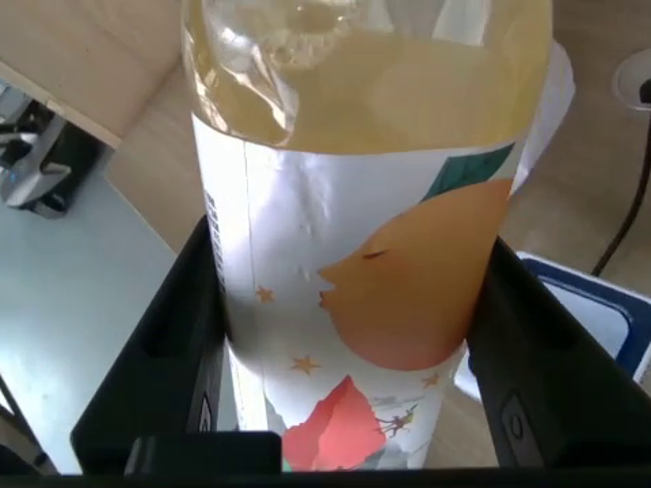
**Question:** How much depth separates the surface at (213,149) from the surface at (68,301)?
**Answer:** 167.4 centimetres

**Question:** how far apart the surface at (149,448) and the surface at (213,149)
**Answer:** 4.8 centimetres

**Question:** Tell me the distance from the viewpoint to the surface at (492,60).
**Answer:** 7.0 centimetres

